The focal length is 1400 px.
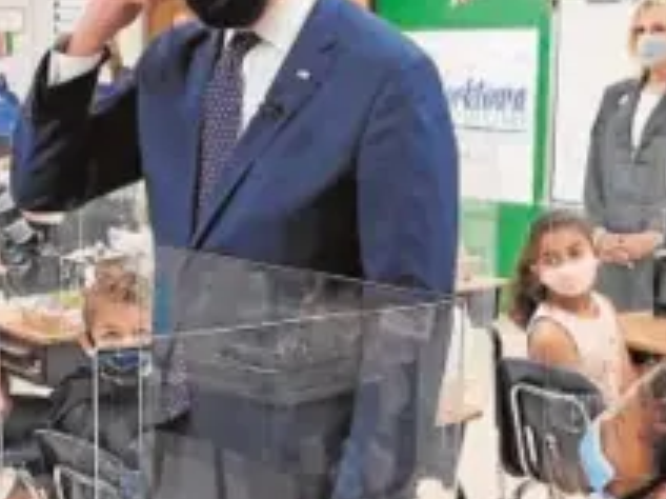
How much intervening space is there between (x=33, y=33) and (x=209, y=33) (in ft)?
24.3

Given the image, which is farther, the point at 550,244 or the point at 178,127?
the point at 550,244

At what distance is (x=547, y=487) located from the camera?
149 inches

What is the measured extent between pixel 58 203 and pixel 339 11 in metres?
0.51

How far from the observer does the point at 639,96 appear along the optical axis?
5.10m

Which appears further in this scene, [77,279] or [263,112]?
[77,279]

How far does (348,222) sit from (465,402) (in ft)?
3.06

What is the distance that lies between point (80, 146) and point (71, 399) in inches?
77.2

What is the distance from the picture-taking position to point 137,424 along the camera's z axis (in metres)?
2.15

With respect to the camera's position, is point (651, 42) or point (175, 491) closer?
point (175, 491)

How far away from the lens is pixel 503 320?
4.48 meters

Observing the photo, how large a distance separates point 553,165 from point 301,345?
6460 mm

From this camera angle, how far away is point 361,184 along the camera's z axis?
68.4 inches

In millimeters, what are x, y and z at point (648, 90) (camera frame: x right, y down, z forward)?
(1100, -559, 5089)

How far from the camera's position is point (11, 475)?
4068 mm

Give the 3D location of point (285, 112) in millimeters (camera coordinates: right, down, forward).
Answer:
(-60, -172, 1763)

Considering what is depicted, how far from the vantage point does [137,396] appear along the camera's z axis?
2.19 meters

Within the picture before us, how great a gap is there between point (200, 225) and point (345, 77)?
11.2 inches

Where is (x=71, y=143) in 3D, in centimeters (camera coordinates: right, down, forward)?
(-37, -15, 196)

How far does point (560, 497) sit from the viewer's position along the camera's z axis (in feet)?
12.2

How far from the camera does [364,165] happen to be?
1730 millimetres

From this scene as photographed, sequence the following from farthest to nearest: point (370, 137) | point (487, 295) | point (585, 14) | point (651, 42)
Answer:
point (585, 14)
point (651, 42)
point (487, 295)
point (370, 137)

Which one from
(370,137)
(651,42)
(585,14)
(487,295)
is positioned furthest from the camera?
(585,14)
